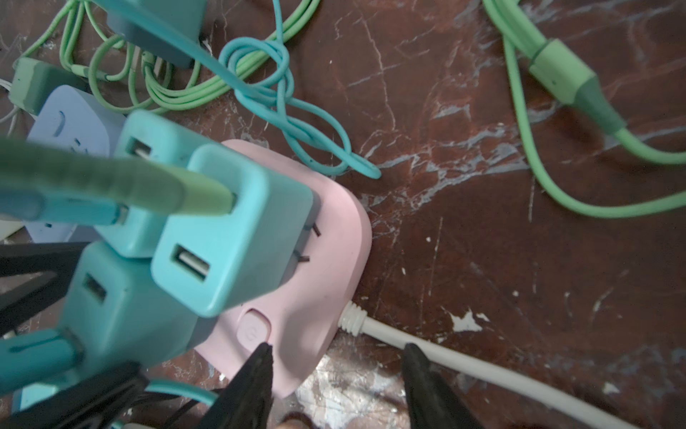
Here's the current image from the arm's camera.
Suppose the gripper grabbed at its current spot and missed the teal plug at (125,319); from the camera's view, was the teal plug to the right or left of the miss?
Answer: Left
Do you agree or disagree: the gripper isn't to the right of the teal plug in the wrist camera image.
Answer: Disagree
